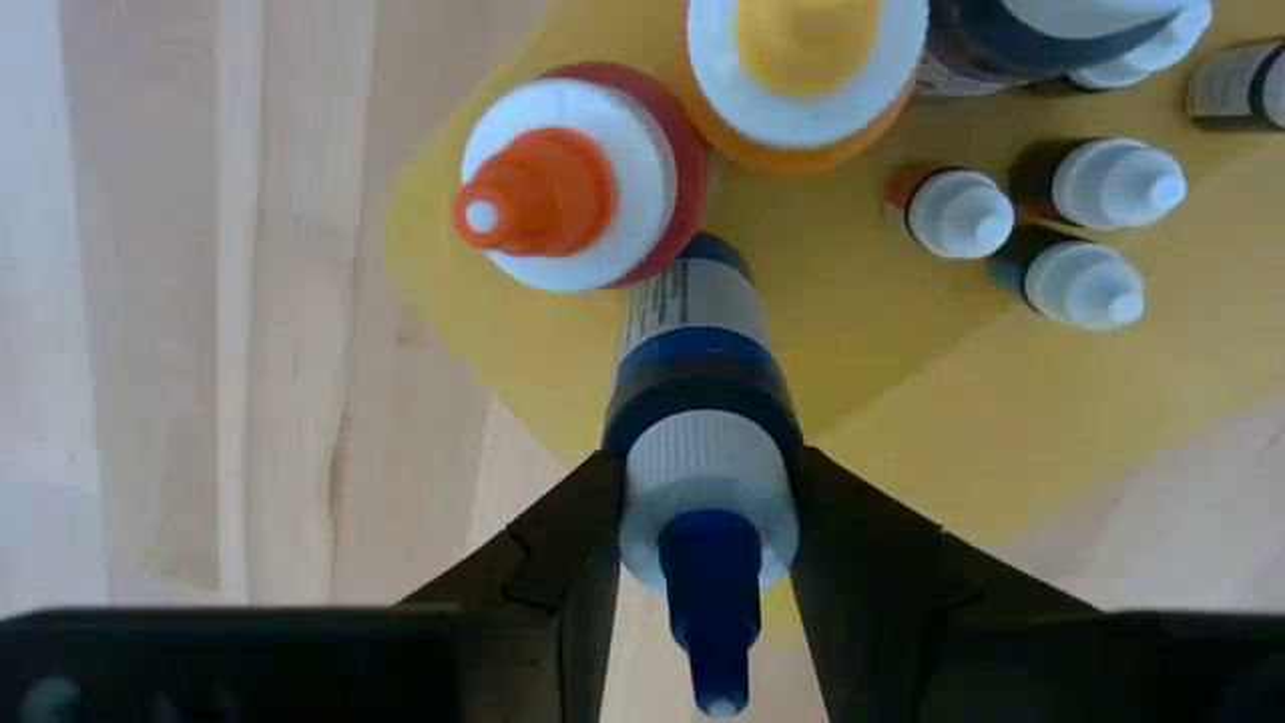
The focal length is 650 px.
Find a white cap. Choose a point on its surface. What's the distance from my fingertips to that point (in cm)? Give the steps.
Where the fingertips would meet: at (708, 481), depth ≈ 11.0 cm
White cap: at (1081, 280), depth ≈ 13.4 cm
Forward = object depth - fingertip depth = 13.4 - 11.0 = 2.4 cm
Right of the fingertips ≈ 8.0 cm
Down from the fingertips ≈ -3.7 cm
Distance = √(forward² + right² + down²) = √(2.4² + 8.0² + (-3.7)²) = 9.1 cm
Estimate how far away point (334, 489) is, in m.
0.23
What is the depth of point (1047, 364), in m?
0.18
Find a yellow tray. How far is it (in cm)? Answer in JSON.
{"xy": [992, 410], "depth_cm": 18.3}
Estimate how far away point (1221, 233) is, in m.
0.16
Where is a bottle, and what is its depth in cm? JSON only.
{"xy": [587, 151], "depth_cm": 8.1}
